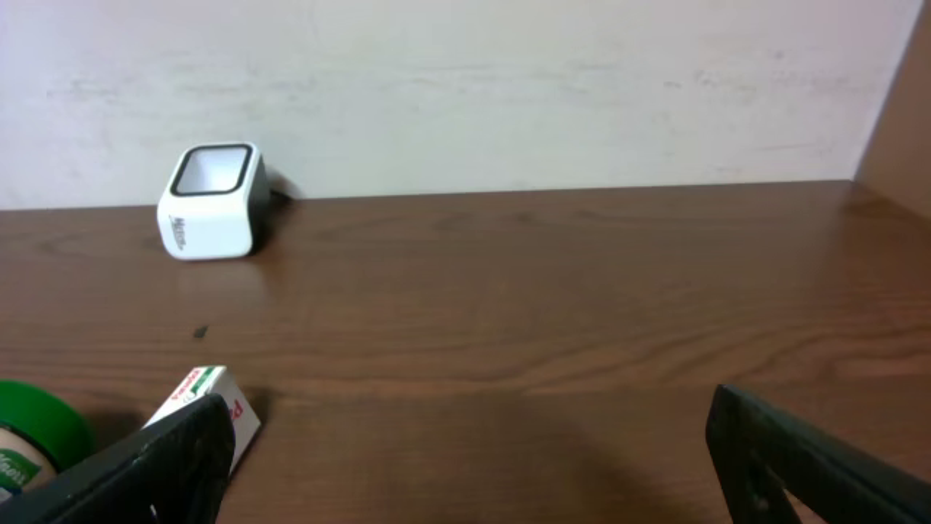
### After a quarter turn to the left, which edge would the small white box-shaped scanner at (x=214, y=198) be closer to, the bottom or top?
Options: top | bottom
bottom

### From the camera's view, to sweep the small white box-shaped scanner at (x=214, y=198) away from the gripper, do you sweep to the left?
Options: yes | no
yes

